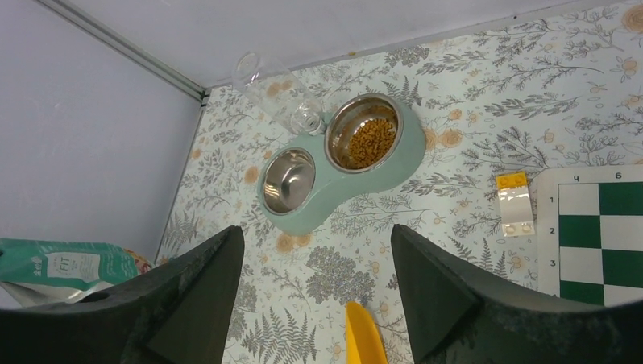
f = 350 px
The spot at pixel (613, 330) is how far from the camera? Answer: 4.1 cm
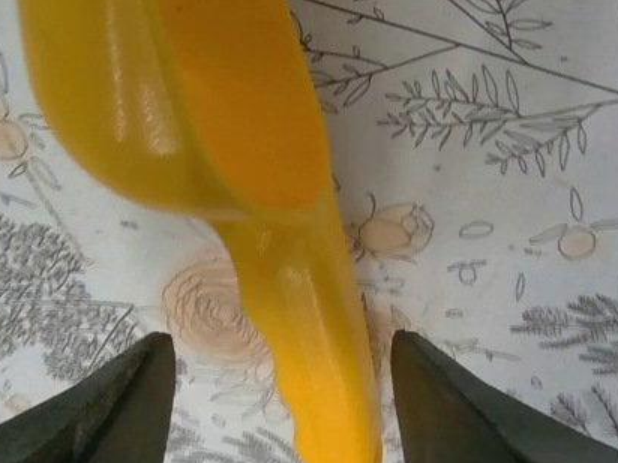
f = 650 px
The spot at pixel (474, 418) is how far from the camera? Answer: 9.2 cm
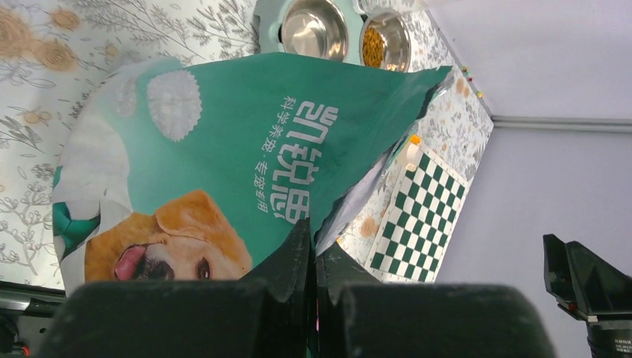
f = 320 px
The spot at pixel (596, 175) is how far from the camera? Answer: 78.9 cm
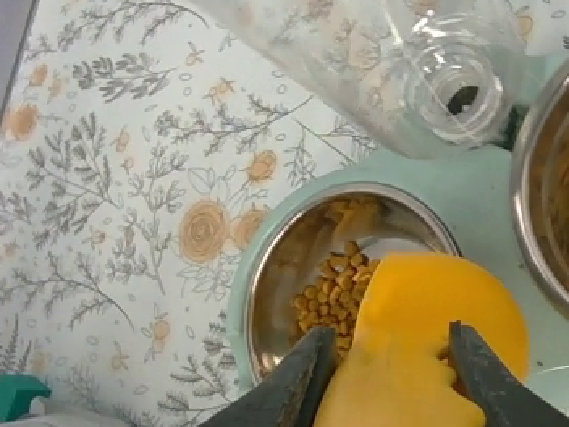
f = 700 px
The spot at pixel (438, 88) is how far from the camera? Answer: 28.5 cm
